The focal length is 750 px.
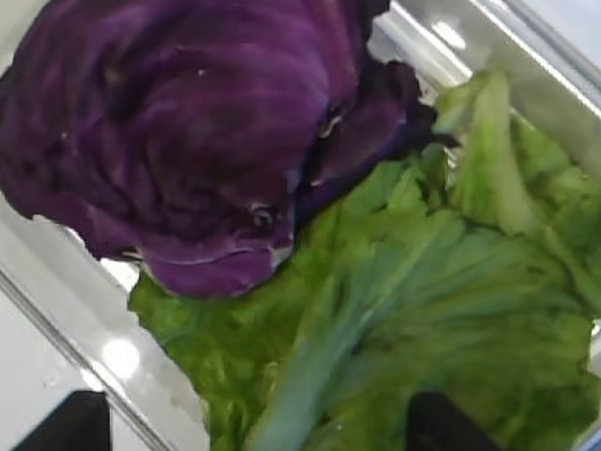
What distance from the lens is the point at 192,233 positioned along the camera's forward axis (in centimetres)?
19.3

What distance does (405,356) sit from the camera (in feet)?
0.638

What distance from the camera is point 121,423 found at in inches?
9.16

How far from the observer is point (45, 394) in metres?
0.235

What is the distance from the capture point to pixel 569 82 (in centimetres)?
19.9

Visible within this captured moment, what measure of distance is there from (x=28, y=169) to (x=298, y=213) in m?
0.076

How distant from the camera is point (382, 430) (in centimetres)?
19.1

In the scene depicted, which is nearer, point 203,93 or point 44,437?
point 44,437

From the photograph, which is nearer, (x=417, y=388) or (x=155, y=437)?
(x=417, y=388)

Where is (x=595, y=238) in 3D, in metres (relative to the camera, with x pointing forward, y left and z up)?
(0.208, -0.079, -0.004)

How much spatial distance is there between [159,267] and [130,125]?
38mm

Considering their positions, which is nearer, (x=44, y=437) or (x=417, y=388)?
(x=44, y=437)

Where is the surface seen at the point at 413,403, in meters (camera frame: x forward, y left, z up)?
(0.112, -0.017, -0.026)

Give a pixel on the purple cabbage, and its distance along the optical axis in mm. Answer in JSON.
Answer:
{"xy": [196, 96], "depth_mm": 194}

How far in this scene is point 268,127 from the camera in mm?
191

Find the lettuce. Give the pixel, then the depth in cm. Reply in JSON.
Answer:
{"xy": [411, 328], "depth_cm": 19.5}

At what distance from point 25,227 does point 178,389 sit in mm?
71

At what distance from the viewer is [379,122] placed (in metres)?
0.196
